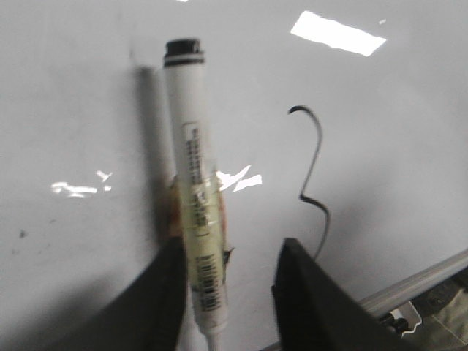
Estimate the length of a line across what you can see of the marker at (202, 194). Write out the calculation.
True size: about 1.8 cm
Endpoints: (179, 197), (221, 192)
Size in pixels = sqrt((221 - 179)^2 + (197 - 192)^2) = 42 px
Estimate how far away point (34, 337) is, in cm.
13.2
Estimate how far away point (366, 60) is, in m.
0.247
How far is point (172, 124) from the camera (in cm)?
14.0
